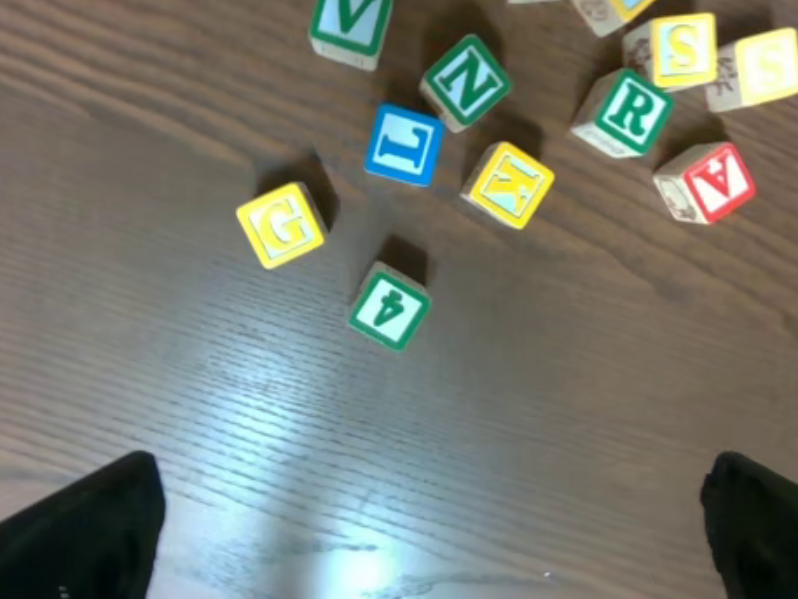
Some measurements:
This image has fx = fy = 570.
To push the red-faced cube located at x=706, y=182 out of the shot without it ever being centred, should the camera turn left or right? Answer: Left.
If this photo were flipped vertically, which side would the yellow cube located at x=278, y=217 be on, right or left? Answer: Left.
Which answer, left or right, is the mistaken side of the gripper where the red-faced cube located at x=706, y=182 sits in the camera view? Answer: Left.
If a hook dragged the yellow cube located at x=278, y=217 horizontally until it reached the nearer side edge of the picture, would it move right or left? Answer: Left.
